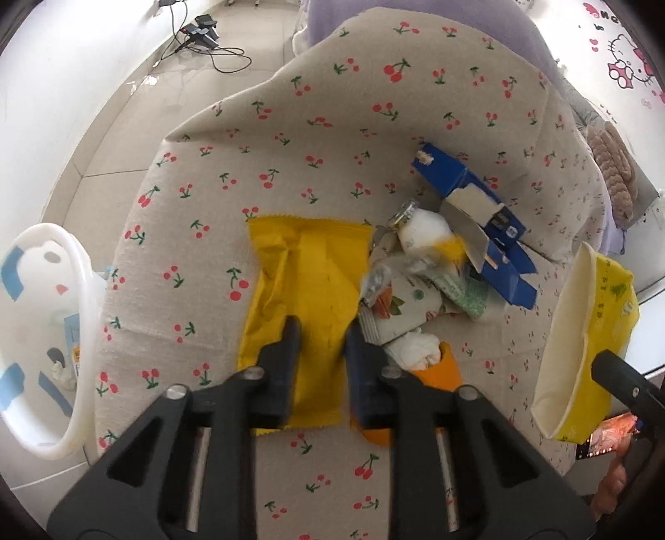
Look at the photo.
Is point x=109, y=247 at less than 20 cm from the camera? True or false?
false
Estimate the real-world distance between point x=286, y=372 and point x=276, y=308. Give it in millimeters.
It's about 48 mm.
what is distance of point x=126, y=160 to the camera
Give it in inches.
It's roughly 19 in from the lens.
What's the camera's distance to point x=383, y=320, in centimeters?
Its depth is about 14 cm.
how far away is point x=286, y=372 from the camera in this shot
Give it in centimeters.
Depth: 8 cm.
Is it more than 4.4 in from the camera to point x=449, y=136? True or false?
true
